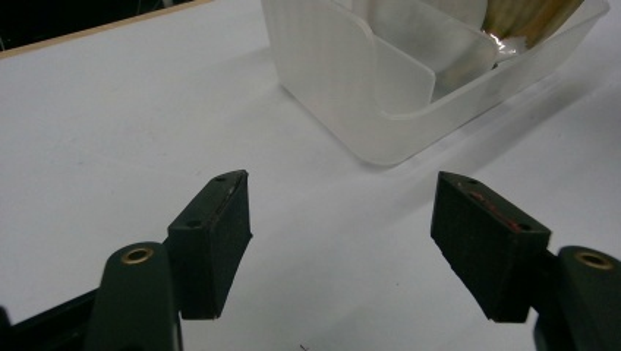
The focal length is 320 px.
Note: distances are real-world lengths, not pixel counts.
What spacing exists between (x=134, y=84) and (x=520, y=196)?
296 mm

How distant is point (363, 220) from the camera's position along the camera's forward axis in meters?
0.181

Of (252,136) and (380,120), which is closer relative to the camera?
(380,120)

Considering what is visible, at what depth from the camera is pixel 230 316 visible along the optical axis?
0.149 meters

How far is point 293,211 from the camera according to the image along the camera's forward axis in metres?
0.185

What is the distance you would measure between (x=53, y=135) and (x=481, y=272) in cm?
27.6

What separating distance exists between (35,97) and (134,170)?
131 mm

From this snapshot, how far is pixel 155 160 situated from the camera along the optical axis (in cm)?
21.1

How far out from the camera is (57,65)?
0.282 m

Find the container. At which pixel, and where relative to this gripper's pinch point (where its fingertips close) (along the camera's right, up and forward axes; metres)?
[330,73], offset (0.001, 0.064, 0.063)

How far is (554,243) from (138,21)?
40.4 cm

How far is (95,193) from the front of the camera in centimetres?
19.4

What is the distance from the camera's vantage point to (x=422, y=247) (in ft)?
0.556

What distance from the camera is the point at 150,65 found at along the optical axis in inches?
11.04

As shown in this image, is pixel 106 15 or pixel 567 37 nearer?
pixel 567 37

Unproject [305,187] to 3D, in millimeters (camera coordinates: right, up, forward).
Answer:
(-3, -7, 195)

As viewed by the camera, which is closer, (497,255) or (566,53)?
(497,255)

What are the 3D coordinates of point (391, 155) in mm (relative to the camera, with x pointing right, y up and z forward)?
(48, 12, 190)
